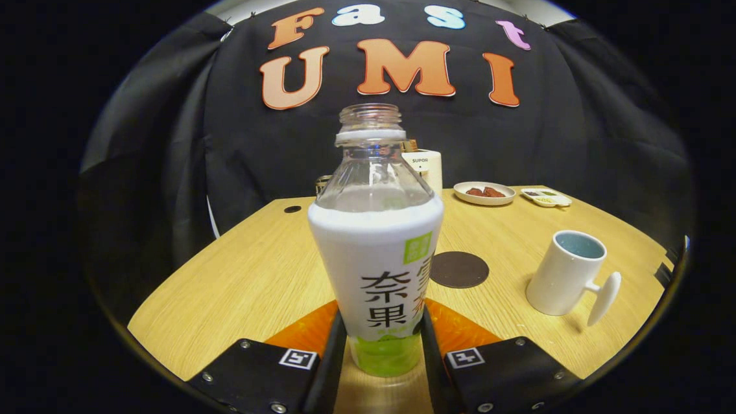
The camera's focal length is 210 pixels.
[request] How far off is the white appliance at x=428, y=168 from whoever took this picture? Answer in a sentence.
[reply] The z-distance from the camera to the white appliance at x=428, y=168 is 42.1 centimetres.
[request] Length of the straight line joining the dark round coaster at x=459, y=269 and the white appliance at x=428, y=168? Answer in a sentence.
[reply] From the dark round coaster at x=459, y=269 to the white appliance at x=428, y=168 it is 25.3 centimetres.
[request] Which is nearer to the camera, would you say: the small divided dish at x=546, y=197 or the wooden table at x=249, y=283? Answer in a sentence.
[reply] Measured from the camera, the closer of the small divided dish at x=546, y=197 and the wooden table at x=249, y=283 is the wooden table.
[request] Determine the distance from pixel x=528, y=181 to the small divided dish at x=546, y=197. Answer in a sentence.
[reply] Taking depth into account, pixel x=528, y=181 and the small divided dish at x=546, y=197 are 26.6 centimetres apart.
